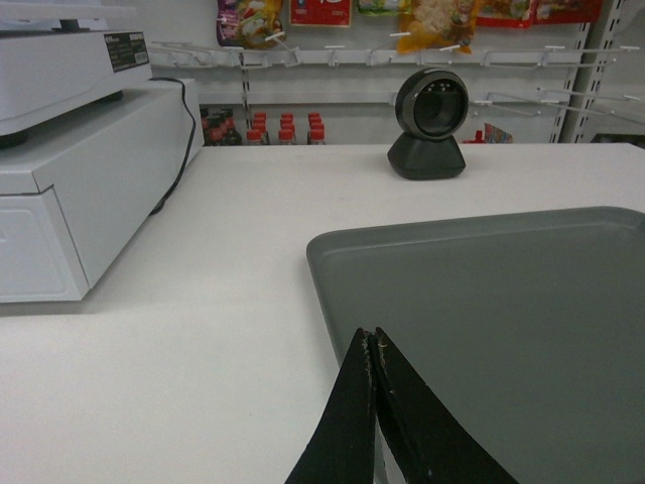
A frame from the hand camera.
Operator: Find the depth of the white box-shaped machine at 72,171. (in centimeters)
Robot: 28.2 cm.
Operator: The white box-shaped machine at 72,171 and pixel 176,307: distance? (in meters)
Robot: Around 0.120 m, point to point.
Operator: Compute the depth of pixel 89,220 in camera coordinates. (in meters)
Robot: Pixel 89,220 sits about 0.301 m away.
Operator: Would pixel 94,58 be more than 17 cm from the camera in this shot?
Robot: Yep
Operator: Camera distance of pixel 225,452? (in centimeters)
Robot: The depth is 20.4 cm.
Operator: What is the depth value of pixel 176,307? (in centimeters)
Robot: Pixel 176,307 sits about 30.9 cm away.
